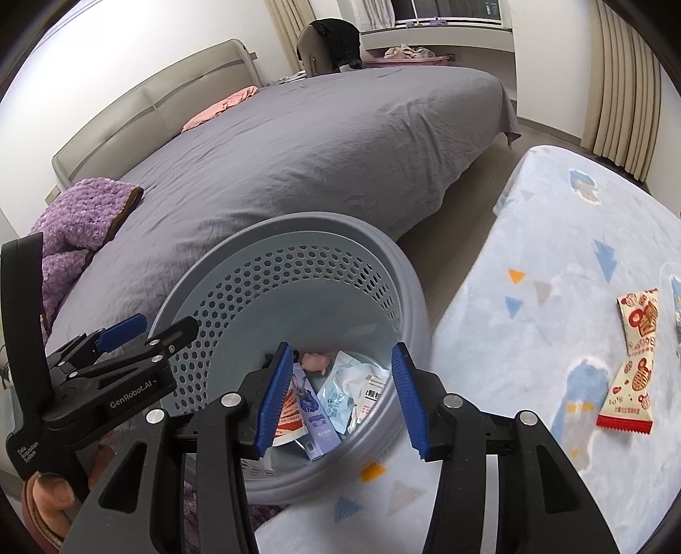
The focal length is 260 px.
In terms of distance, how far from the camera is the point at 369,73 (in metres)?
0.81

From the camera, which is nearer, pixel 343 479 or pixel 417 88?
pixel 343 479

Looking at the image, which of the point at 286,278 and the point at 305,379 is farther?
the point at 305,379

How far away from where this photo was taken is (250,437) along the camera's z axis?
0.209ft

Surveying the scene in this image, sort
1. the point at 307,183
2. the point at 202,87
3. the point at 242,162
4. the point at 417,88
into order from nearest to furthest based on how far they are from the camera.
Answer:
the point at 307,183, the point at 242,162, the point at 417,88, the point at 202,87

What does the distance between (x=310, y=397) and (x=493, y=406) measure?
0.28m

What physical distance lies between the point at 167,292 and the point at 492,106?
107.1 cm

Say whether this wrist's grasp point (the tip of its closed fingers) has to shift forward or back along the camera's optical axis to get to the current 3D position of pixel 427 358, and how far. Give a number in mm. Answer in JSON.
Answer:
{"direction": "forward", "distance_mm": 20}

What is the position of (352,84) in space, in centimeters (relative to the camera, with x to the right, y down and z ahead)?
(3.4, -70.9, 69.2)

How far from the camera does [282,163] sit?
360mm

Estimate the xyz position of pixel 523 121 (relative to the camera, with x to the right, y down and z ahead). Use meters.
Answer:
(1.287, -1.203, 1.222)

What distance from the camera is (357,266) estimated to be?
0.863 feet

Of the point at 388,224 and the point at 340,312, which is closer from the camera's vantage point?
the point at 340,312

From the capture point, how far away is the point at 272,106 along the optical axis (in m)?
0.76

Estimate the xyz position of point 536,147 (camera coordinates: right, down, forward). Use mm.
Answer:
(312, -230, 285)

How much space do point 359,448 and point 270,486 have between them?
2.17 inches

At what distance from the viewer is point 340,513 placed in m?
0.11

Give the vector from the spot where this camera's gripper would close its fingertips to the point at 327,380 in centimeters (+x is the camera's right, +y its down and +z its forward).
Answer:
(-2.5, 10.2, 26.0)

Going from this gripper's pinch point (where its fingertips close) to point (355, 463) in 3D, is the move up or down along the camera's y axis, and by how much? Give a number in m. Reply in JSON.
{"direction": "down", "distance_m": 0.053}

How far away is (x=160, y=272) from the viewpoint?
0.29 meters

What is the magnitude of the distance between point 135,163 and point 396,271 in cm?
225.9

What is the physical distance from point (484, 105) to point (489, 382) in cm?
90.3

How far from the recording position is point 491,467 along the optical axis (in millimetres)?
106

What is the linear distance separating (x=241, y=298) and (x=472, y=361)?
27.0cm

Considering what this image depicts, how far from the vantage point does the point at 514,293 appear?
0.546 ft

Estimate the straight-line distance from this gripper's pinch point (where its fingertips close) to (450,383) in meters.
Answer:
0.07

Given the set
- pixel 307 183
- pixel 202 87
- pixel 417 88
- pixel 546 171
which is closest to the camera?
pixel 546 171
